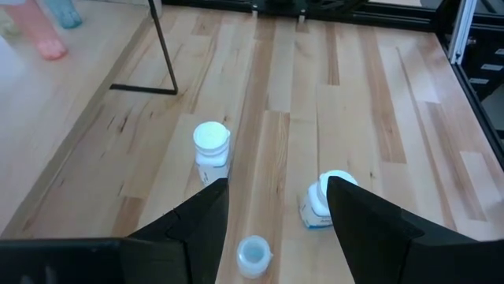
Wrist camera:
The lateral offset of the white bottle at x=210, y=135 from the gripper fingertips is 6 centimetres left.
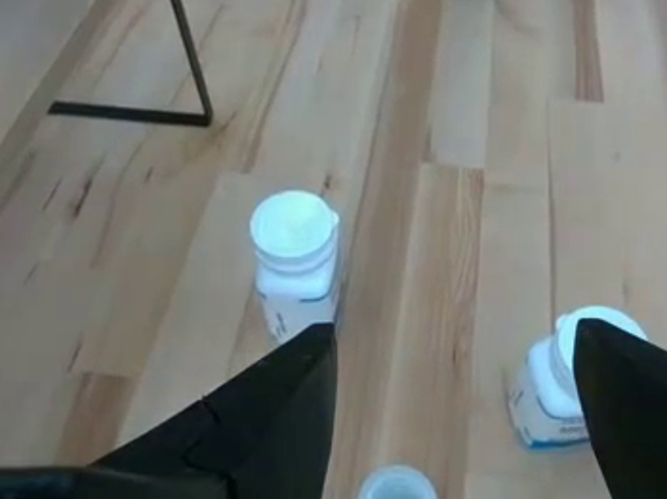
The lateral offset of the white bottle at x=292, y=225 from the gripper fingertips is 6 centimetres left.
